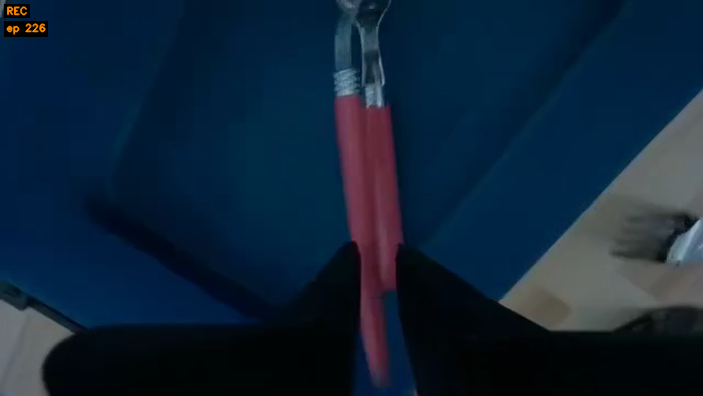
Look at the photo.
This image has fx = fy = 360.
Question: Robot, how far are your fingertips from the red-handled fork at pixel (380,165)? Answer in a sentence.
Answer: Distance is 2.6 in.

